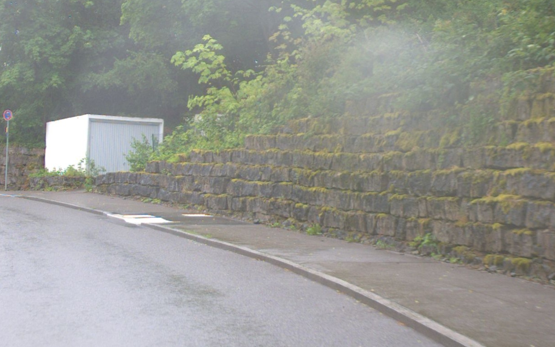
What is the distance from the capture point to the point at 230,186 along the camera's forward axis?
3850cm

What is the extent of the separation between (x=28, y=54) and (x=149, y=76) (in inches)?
391

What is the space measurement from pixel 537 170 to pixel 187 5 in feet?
102

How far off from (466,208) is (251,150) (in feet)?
50.0

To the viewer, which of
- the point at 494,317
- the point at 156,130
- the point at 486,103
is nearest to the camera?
the point at 494,317

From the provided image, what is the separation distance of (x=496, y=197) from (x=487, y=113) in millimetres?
1789

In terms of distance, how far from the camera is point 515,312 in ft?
50.6

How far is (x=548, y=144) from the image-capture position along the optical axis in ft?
68.5

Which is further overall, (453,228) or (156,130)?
(156,130)

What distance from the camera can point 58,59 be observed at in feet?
224

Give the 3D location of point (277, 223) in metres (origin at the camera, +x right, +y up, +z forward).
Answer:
(0.00, -1.08, 33.74)

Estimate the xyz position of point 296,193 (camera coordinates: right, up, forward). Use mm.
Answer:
(409, -421, 33356)

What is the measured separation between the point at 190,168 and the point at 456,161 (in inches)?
770

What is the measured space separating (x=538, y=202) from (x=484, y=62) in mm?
5008

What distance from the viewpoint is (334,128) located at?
32.0m

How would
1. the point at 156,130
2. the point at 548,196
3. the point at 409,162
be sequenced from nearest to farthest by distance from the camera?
the point at 548,196 → the point at 409,162 → the point at 156,130

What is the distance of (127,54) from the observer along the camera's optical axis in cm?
6752

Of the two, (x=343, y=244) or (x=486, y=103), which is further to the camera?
(x=343, y=244)

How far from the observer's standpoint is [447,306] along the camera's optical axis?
15.9m

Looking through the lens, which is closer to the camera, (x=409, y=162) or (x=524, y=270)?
(x=524, y=270)

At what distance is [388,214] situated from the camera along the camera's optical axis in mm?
27278

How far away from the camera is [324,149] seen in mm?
32592

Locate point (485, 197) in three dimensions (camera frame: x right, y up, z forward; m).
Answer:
(2.94, -0.33, 22.23)
